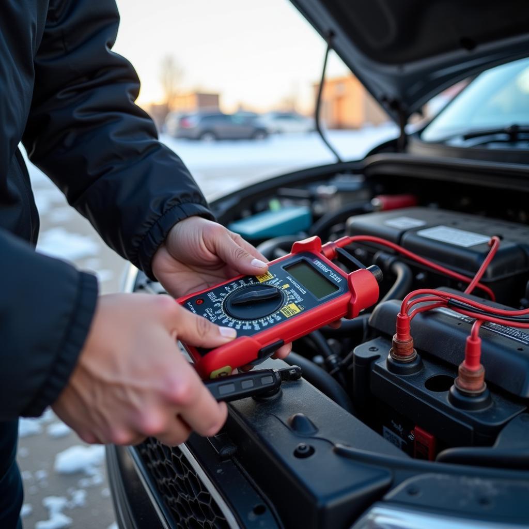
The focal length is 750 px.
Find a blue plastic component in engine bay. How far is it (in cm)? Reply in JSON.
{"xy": [273, 222], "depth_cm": 126.0}
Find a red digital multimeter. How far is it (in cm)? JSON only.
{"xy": [278, 305], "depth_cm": 75.0}
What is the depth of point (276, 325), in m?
0.72
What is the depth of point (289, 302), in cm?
75.5
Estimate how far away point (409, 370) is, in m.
0.72
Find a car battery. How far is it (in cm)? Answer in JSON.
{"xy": [422, 404], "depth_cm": 69.0}
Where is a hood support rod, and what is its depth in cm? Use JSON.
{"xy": [320, 100], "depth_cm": 144.5}
